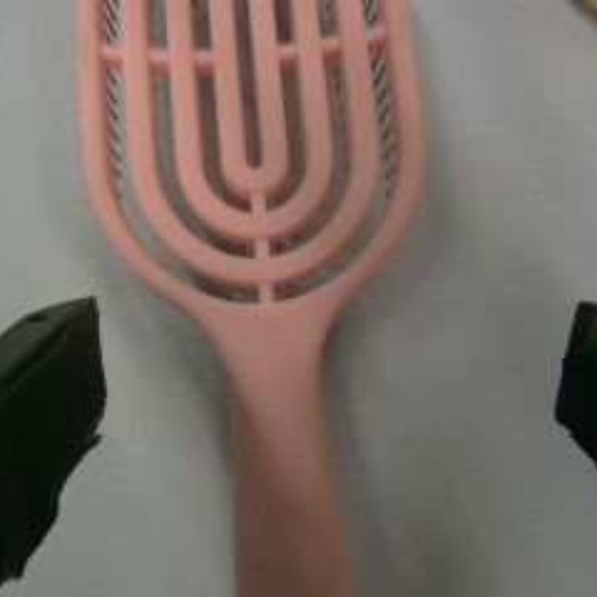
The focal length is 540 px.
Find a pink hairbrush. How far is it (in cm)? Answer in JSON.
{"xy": [252, 105], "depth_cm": 12.0}
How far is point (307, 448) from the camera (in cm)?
11.7
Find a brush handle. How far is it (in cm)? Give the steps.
Location: (292, 548)
Opposite edges: (234, 465), (331, 460)
Apparent size = sqrt((331 - 234)^2 + (465 - 460)^2) = 97 px
Actual size ≈ 2.1 cm
Distance = focal length * actual size / apparent size = 540 * 2.1 / 97 = 11.7 cm
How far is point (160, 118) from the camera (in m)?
0.12
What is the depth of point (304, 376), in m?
0.12
